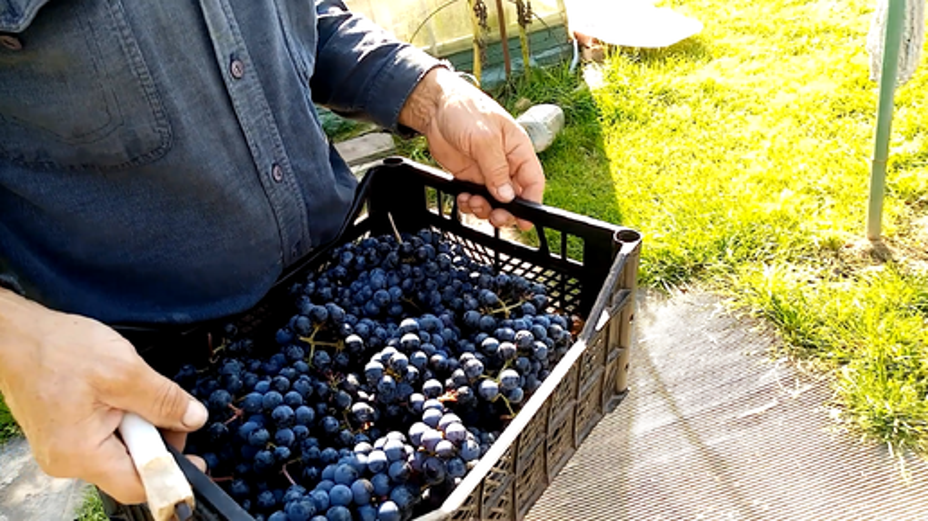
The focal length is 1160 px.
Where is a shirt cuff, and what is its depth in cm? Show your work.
Position in the image: (398, 87)
Opposite edges: (380, 124), (418, 49)
Apparent size = √((418 - 380)² + (124 - 49)²) = 84 px
True size ≈ 9.0 cm
Depth = focal length · true size / apparent size = 1160 · 9.0 / 84 = 124.3 cm
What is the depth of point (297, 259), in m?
1.202
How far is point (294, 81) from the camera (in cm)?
114.8
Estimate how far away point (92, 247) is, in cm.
107.5
